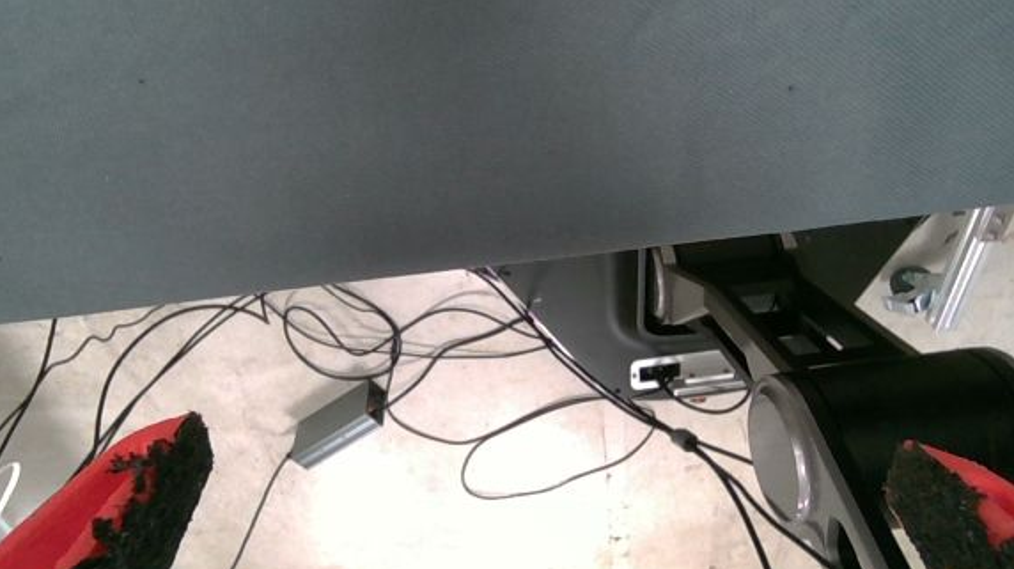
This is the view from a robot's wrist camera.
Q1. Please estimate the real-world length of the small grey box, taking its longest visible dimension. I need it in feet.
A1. 0.7 feet.

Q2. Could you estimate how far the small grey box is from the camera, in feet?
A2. 4.4 feet.

